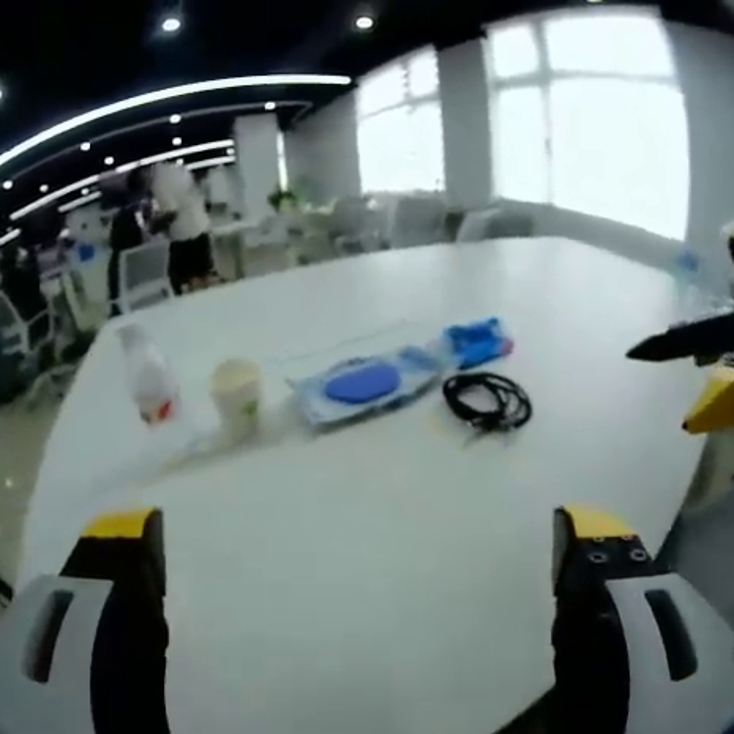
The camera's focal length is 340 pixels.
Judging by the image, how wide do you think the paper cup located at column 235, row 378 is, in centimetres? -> 5.2 centimetres
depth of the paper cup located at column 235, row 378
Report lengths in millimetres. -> 379 millimetres
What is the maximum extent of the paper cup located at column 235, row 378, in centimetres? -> 10.1 centimetres
